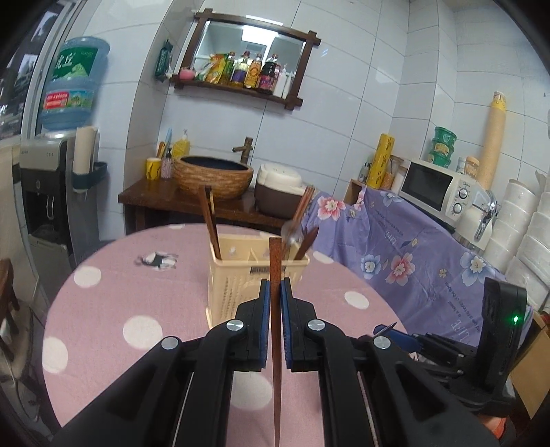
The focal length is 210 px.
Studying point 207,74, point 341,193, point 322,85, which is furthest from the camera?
point 341,193

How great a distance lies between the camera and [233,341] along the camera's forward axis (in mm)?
71

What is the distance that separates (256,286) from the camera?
0.294 meters

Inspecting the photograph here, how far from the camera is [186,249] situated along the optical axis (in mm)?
515

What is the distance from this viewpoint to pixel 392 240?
0.929 metres

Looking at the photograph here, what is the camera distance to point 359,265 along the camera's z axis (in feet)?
3.184

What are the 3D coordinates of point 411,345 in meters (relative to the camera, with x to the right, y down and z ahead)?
(0.140, 0.118, 0.160)

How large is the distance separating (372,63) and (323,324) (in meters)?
1.641

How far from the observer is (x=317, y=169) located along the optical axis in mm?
1310

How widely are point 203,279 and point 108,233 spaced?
2.555ft

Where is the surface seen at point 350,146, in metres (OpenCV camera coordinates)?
(0.501, -0.563, 1.273)

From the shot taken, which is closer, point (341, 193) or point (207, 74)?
point (207, 74)

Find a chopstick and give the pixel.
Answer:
(275, 344)

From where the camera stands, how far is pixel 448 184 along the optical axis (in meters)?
0.722

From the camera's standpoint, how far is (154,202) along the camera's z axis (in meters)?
0.747

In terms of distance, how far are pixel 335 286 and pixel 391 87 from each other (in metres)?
1.479

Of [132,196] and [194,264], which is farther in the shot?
[132,196]

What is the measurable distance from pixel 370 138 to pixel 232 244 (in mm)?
1365
